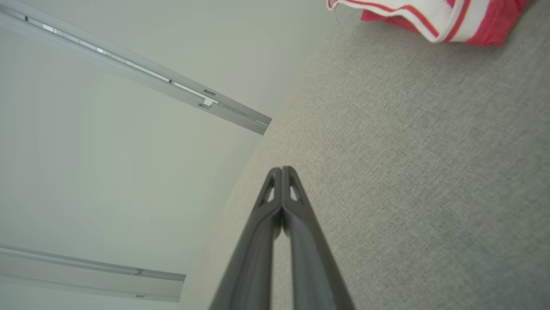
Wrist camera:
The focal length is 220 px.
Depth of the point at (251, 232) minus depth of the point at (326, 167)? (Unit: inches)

-6.2

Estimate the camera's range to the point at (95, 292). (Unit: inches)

40.6

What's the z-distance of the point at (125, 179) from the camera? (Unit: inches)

32.1

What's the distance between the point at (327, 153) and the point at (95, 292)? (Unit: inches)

55.4

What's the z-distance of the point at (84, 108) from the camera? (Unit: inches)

26.1

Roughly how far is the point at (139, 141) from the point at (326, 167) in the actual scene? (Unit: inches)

29.1

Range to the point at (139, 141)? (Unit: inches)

29.4

